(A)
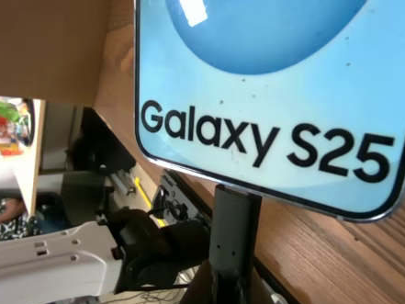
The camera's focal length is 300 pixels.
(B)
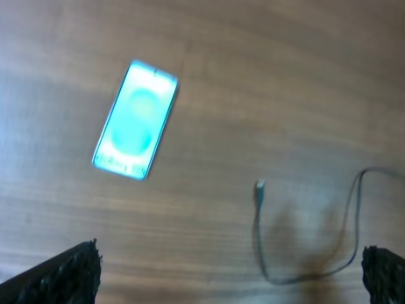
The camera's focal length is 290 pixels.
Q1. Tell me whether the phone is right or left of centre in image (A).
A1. right

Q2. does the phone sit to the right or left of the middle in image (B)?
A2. left

